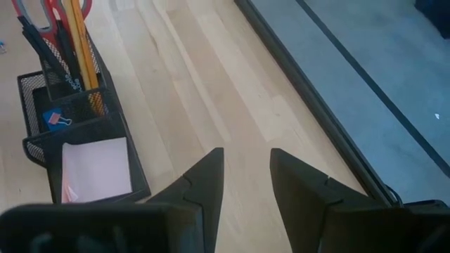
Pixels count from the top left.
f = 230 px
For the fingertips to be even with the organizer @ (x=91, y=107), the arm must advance sixteen centimetres.
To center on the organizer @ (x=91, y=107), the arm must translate left.
